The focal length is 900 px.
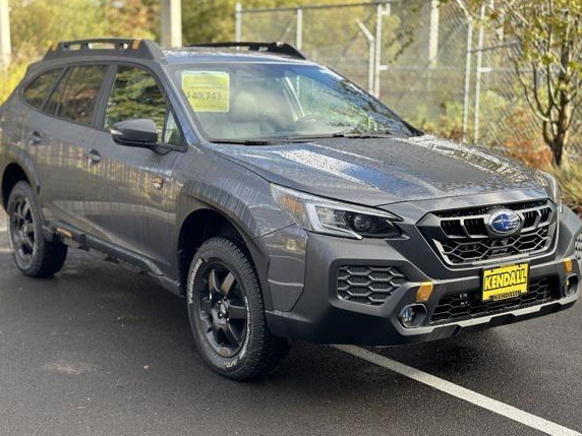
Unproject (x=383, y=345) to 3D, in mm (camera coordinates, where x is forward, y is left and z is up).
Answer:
(4305, -441, -610)

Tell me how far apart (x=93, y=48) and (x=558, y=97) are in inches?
201

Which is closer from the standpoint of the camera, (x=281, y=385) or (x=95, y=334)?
(x=281, y=385)

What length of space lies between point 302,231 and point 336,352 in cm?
139

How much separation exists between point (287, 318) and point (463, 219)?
0.98 m

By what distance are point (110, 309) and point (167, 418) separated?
214 centimetres

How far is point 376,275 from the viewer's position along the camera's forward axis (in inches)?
167

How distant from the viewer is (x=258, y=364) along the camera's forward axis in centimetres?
472

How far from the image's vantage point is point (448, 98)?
14095 millimetres

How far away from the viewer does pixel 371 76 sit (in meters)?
13.9

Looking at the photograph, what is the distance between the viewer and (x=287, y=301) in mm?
4374

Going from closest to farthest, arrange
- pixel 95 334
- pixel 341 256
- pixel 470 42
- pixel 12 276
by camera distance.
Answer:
pixel 341 256 → pixel 95 334 → pixel 12 276 → pixel 470 42

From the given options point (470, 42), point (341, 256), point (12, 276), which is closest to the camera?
point (341, 256)

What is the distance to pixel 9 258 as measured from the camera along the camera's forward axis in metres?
8.03

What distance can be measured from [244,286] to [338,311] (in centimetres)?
61

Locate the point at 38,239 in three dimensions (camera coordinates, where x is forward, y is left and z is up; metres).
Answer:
(6.94, 1.96, -0.17)

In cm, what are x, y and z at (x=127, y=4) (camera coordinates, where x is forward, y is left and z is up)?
(3635, 663, 867)

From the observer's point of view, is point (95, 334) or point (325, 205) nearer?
point (325, 205)

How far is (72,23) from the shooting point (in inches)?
1168

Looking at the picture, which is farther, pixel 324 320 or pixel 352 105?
pixel 352 105

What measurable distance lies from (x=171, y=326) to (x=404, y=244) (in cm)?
229

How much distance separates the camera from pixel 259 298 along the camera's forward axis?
4564mm

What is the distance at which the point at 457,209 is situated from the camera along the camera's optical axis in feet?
14.3
